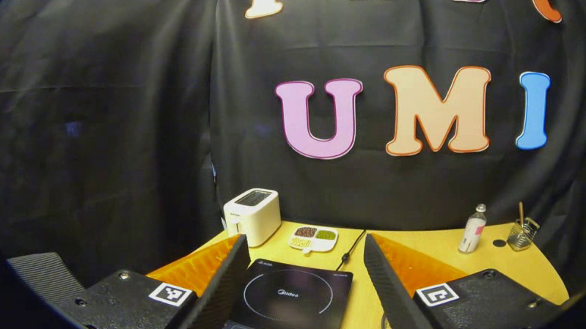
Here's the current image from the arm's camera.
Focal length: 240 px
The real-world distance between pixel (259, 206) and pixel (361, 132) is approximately 16.2 inches.
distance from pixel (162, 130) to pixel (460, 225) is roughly 44.7 inches
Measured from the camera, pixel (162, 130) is 29.8 inches away.
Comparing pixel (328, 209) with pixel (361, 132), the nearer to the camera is pixel (361, 132).
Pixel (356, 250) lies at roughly 26.4 inches from the camera.
